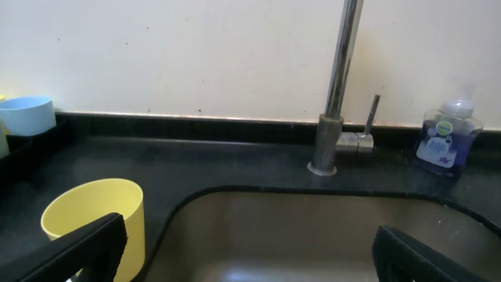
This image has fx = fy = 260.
### With image x growing to the right, if the target is the faucet and the gripper is at the soap bottle located at (x=451, y=129), is the error (target x minus gripper x) negative or positive?
negative

### If the soap bottle located at (x=451, y=129) were turned to face away from the faucet, which way would it face in the image, left or right?
right

